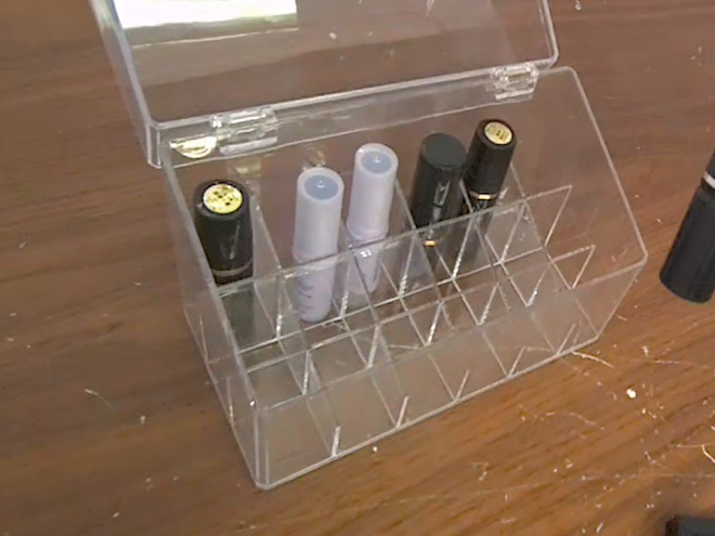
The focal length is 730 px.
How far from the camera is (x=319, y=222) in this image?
31.4 centimetres

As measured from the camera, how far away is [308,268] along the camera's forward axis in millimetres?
320

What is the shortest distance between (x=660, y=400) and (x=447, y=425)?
11.3 cm

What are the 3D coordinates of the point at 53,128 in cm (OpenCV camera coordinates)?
(-13.4, -6.3, 41.9)

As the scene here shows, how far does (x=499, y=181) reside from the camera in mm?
341

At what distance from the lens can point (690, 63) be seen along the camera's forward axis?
51.6 centimetres

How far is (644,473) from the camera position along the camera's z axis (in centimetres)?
33.4

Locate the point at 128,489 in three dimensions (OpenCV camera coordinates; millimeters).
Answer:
(-79, 79, 325)

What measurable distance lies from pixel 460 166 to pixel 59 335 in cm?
17.6

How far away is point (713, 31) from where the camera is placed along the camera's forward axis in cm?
54.3

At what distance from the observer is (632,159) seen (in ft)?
1.480

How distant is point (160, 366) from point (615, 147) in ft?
0.933

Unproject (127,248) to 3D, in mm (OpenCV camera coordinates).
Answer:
(-94, -8, 384)

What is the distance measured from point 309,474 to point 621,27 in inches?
15.12

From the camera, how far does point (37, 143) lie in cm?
41.3

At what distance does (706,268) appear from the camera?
0.213m
